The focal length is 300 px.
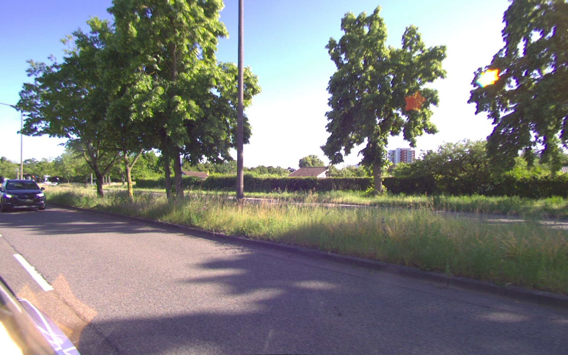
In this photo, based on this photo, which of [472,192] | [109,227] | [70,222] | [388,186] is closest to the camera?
[109,227]

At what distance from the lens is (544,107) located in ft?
47.9

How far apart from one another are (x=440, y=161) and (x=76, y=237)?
26672mm

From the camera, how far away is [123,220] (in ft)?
38.1

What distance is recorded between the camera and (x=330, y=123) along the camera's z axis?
81.1ft

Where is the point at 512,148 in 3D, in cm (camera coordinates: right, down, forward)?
(1313, -155, 1661)

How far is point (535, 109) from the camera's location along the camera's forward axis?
47.3 ft

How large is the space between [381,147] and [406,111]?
483 cm

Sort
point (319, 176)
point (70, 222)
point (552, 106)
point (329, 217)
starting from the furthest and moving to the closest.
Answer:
point (319, 176) → point (552, 106) → point (70, 222) → point (329, 217)

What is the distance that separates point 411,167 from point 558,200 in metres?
13.5

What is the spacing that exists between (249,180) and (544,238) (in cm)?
3705

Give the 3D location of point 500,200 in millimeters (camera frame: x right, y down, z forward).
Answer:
(13736, 1436, 18301)

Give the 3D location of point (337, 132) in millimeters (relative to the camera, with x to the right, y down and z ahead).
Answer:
(4463, -3276, 22537)

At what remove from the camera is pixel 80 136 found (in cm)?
1749

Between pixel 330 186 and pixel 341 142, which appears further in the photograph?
pixel 330 186

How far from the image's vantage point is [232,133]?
13.7 meters

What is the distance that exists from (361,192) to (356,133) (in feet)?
28.7

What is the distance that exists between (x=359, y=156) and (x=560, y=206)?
11.8 m

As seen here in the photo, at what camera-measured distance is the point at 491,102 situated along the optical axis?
662 inches

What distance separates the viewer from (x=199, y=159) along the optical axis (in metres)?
13.2

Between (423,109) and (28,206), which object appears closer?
(28,206)

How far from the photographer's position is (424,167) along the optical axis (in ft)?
88.4

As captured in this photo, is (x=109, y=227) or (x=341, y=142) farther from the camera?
(x=341, y=142)
